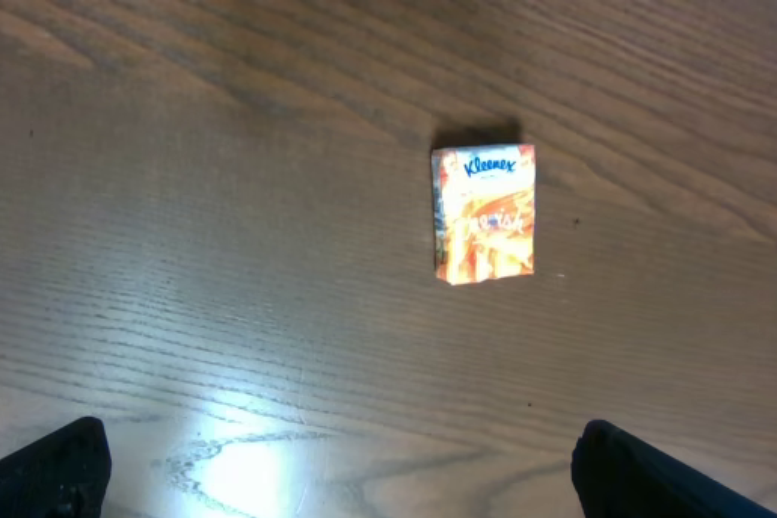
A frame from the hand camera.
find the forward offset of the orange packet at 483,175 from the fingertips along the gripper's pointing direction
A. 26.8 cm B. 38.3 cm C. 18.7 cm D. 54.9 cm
C
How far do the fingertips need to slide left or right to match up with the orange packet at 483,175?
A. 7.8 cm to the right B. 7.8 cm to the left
A
